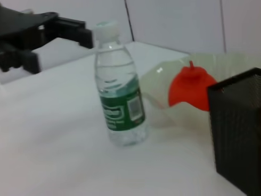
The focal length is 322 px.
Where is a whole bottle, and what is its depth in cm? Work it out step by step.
Position in the image: (120, 105)
Edges: (105, 21), (129, 144)
Size in pixels = √((129 - 105)² + (144 - 21)²) = 125 px
Real size ≈ 17.7 cm
Depth = focal length × real size / size in pixels = 322 × 17.7 / 125 = 45.6 cm
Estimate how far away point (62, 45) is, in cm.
91.7
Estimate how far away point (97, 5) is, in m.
0.939
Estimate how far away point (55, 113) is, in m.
0.618
